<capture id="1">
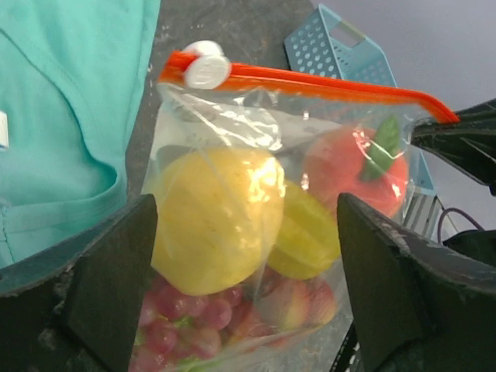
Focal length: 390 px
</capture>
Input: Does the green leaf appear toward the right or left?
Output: right
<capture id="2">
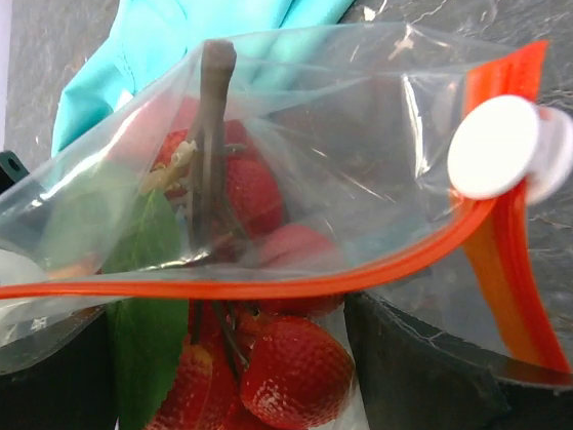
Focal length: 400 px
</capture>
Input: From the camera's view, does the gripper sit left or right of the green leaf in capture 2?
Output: right
